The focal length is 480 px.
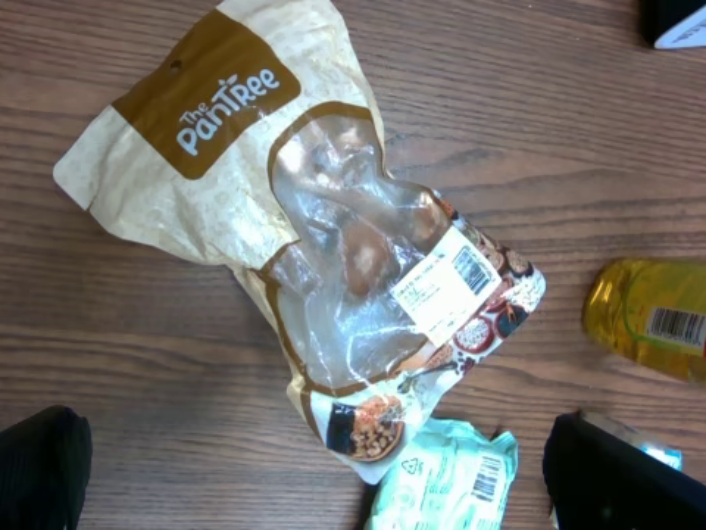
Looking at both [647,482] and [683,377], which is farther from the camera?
[683,377]

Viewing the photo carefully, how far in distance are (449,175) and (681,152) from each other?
156 millimetres

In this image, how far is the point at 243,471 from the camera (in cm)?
25.8

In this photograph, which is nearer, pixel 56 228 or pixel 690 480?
pixel 690 480

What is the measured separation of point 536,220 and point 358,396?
0.151m

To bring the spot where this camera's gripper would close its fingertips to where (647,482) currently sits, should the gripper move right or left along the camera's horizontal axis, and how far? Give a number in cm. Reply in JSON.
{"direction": "right", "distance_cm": 5.1}

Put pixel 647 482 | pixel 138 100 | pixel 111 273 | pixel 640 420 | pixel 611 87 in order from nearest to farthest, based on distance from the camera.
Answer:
pixel 647 482
pixel 138 100
pixel 111 273
pixel 611 87
pixel 640 420

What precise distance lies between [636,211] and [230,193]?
251mm

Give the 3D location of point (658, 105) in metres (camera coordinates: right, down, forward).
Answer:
(0.186, -0.098, 0.306)

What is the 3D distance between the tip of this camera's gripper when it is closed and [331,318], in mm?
131

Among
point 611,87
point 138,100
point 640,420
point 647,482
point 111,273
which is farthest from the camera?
point 640,420

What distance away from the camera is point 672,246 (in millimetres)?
316

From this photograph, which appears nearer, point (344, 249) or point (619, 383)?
point (344, 249)

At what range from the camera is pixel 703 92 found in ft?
1.027

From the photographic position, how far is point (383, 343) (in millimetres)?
234

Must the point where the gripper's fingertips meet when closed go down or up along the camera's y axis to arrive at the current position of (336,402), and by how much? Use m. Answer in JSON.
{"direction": "down", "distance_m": 0.032}

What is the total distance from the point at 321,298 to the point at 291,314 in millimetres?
16

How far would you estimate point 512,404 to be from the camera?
296 millimetres

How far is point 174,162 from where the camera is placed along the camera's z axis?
196 mm

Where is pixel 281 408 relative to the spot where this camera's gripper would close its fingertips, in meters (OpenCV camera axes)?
(-0.031, 0.045, 0.166)

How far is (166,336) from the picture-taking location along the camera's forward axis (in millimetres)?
242

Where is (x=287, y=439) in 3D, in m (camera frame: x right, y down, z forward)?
(-0.037, 0.097, 0.263)

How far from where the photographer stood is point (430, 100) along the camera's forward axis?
0.883 ft

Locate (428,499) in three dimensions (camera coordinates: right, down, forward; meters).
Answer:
(0.040, 0.127, 0.261)

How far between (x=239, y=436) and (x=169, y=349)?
0.200 ft

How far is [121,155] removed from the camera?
0.665 feet

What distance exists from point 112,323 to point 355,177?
0.470 ft
